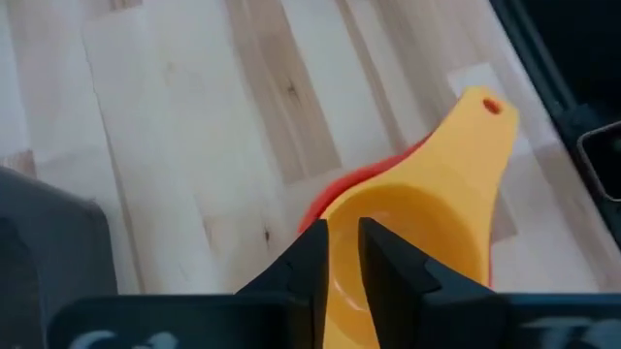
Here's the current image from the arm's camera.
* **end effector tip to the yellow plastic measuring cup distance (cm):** 4.1
